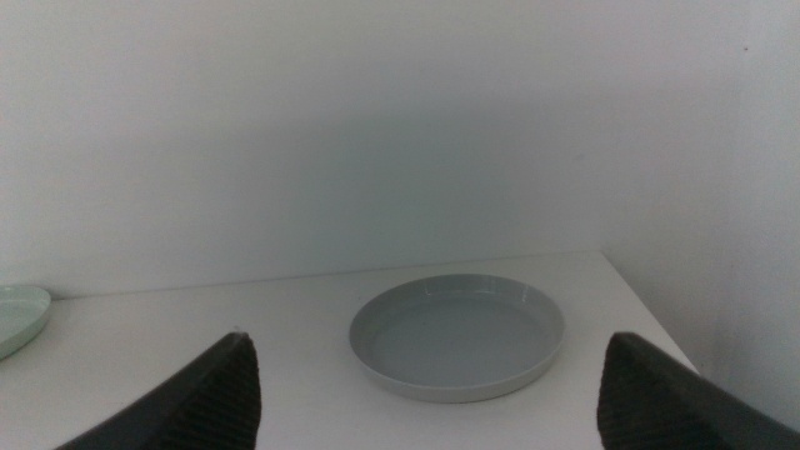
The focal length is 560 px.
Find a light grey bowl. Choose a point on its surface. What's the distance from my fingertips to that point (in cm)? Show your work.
Where the fingertips would meet: at (426, 380), depth ≈ 11.9 cm
Light grey bowl: at (456, 336), depth ≈ 50.7 cm
Ahead = object depth - fingertip depth = 50.7 - 11.9 = 38.8 cm
Right of the fingertips ≈ 5.1 cm
Down from the fingertips ≈ 6.6 cm
Straight-line distance = √(ahead² + right² + down²) = √(38.8² + 5.1² + 6.6²) = 39.7 cm
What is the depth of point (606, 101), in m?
0.590
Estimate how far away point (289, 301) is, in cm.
61.2
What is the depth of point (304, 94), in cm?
58.7
